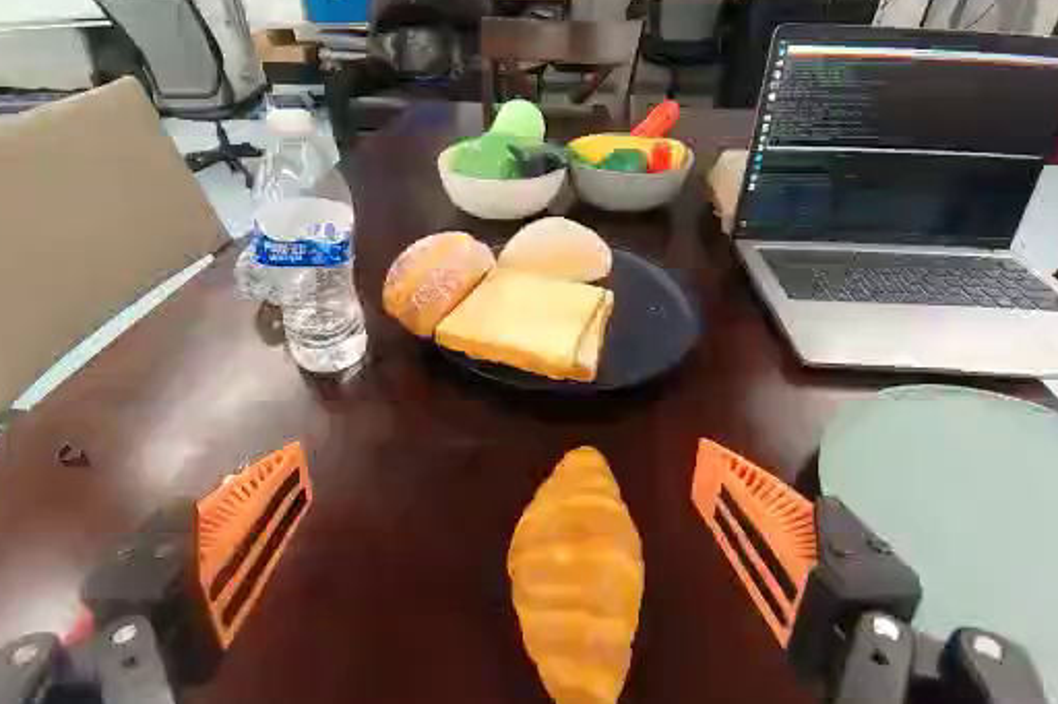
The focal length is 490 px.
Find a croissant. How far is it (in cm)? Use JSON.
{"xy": [579, 589], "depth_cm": 22.1}
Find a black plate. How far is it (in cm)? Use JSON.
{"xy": [662, 333], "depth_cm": 42.4}
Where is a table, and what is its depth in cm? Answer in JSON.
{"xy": [410, 562], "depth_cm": 27.1}
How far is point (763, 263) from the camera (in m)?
0.507
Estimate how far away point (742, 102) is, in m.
2.898
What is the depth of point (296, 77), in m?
3.299
